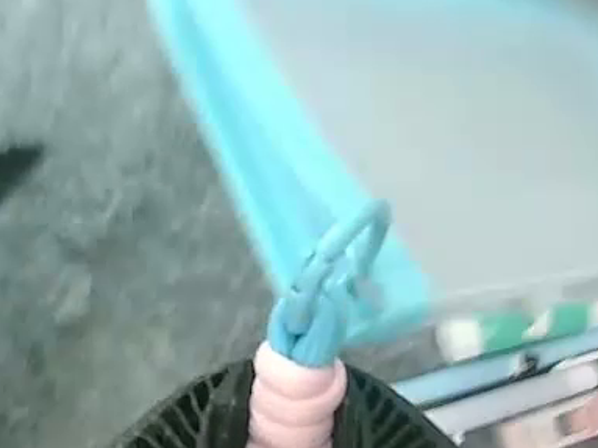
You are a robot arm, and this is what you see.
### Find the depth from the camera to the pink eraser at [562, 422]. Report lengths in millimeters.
about 293 millimeters

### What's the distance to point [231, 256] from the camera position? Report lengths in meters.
about 0.290 meters

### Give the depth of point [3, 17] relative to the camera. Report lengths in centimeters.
about 29.6 centimeters

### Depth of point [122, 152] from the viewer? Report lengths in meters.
about 0.291 meters

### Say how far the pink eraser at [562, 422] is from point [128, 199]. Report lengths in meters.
about 0.205 meters

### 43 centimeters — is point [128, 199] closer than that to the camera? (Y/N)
Y

